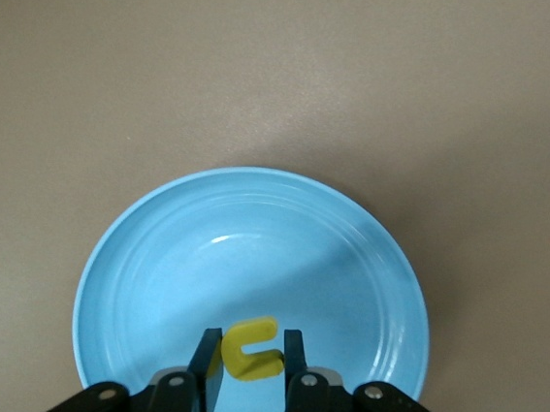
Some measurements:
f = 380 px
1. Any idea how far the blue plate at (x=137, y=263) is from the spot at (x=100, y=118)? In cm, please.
8.6cm.
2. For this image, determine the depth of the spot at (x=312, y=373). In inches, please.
4.7in.
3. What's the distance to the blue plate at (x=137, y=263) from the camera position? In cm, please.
21.8cm.
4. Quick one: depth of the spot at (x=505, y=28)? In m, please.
0.199m.
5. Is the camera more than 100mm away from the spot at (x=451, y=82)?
Yep.
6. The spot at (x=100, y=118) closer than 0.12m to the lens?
Nope.
